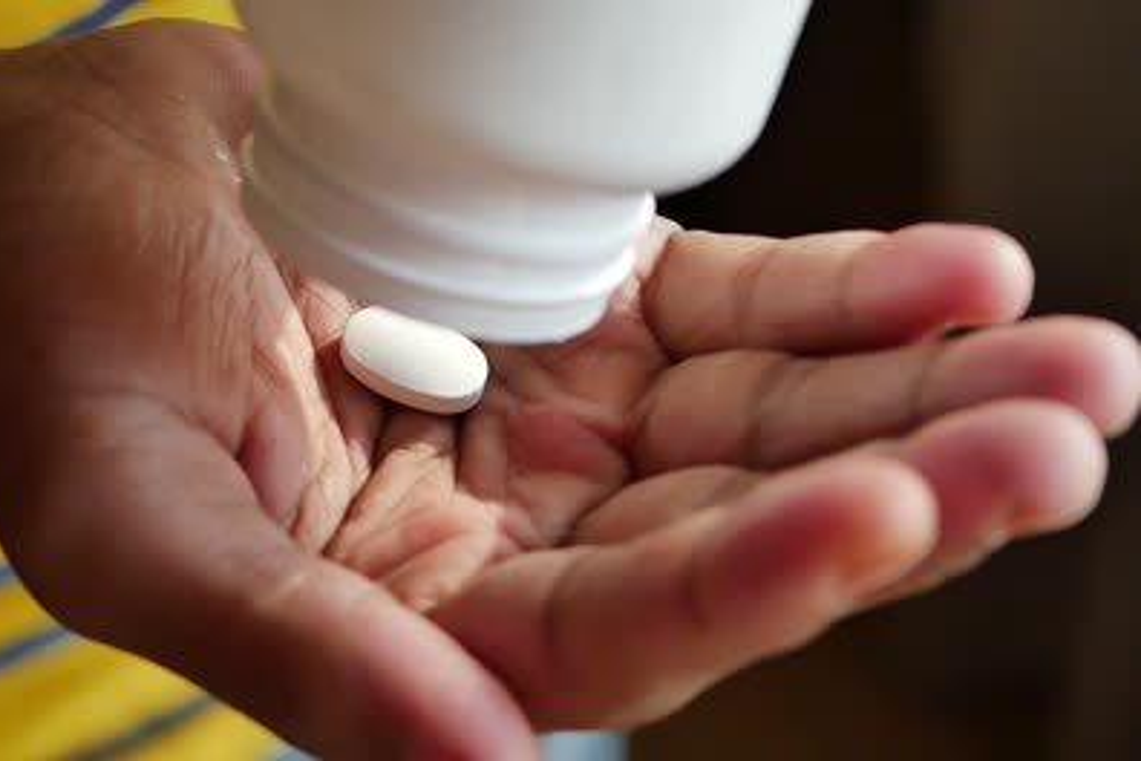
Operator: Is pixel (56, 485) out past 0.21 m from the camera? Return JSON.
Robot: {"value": true}
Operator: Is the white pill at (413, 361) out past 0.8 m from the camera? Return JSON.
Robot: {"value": false}
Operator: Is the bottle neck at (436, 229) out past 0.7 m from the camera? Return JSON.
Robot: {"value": false}
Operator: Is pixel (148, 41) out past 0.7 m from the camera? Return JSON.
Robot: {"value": false}
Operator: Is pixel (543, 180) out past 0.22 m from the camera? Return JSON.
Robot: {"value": true}
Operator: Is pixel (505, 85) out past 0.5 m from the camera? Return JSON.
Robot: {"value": false}
